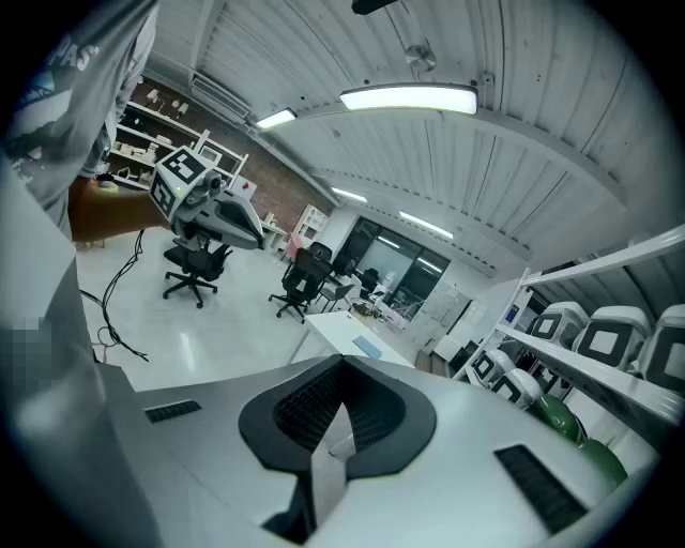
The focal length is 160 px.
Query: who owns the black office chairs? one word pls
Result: Unknown
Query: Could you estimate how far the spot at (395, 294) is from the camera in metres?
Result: 4.88 meters.
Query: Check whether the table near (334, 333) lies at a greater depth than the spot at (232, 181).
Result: No.
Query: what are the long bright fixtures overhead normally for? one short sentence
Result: They're for lighting up the room.
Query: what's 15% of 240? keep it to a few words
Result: It's 36.
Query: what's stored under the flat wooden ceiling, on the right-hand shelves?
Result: The ceiling is actually curved, ribbed and whitish rather than flat wood, and the right-hand shelves hold several white-and-dark rounded units and some green rounded objects.
